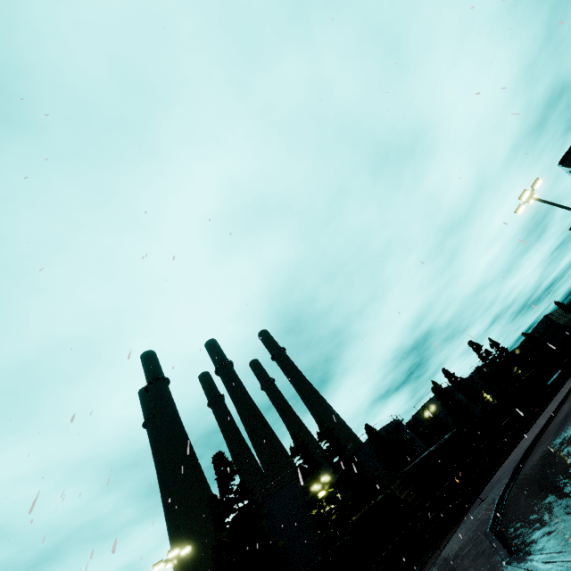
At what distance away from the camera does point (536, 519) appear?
11289 mm

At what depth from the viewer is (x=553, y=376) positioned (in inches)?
2063

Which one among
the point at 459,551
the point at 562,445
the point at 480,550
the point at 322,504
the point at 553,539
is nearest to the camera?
the point at 553,539

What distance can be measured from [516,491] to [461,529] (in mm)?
5291

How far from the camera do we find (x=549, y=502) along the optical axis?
38.2 ft

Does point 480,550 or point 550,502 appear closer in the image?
point 550,502

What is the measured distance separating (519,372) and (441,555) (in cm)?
7220

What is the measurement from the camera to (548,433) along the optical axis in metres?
24.5

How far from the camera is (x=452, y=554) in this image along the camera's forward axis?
16375 mm

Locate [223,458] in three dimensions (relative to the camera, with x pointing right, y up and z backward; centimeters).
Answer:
(-757, -2109, -3488)

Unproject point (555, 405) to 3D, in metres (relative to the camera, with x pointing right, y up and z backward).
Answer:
(31.99, -14.22, -33.84)

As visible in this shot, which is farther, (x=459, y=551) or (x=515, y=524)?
(x=459, y=551)

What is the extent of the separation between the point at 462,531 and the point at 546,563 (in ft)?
54.2

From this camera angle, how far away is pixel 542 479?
50.0ft

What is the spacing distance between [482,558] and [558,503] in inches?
149

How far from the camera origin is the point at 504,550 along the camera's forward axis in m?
10.3

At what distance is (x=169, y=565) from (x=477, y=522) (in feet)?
68.0

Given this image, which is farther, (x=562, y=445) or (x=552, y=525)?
(x=562, y=445)

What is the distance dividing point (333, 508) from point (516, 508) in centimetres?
2179

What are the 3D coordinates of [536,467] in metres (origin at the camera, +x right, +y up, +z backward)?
(16.26, -11.75, -18.48)

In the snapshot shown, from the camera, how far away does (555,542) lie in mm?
8578

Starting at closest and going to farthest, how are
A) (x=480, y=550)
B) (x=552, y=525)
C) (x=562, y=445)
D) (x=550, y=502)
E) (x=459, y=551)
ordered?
(x=552, y=525) < (x=550, y=502) < (x=480, y=550) < (x=459, y=551) < (x=562, y=445)

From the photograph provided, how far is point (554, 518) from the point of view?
10.0 m
